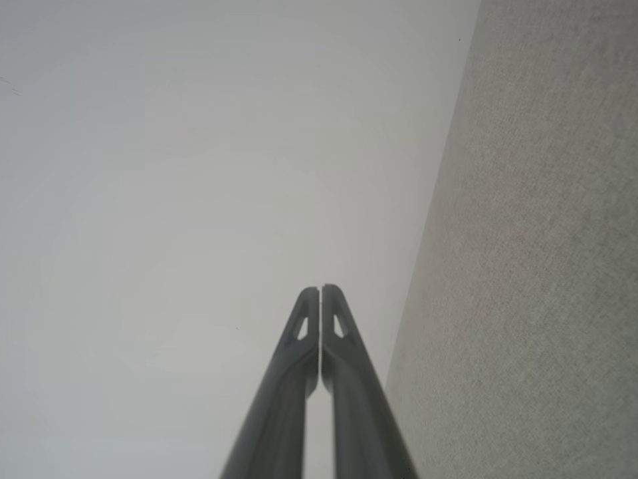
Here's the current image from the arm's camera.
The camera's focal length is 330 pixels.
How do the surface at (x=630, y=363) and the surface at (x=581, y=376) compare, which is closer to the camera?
The surface at (x=630, y=363).
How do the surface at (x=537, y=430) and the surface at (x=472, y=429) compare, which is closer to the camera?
The surface at (x=537, y=430).
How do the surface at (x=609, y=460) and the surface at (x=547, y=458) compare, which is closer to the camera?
The surface at (x=609, y=460).
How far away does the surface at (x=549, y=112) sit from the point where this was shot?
7.7 inches.
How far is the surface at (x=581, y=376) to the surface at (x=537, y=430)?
2.1 inches.
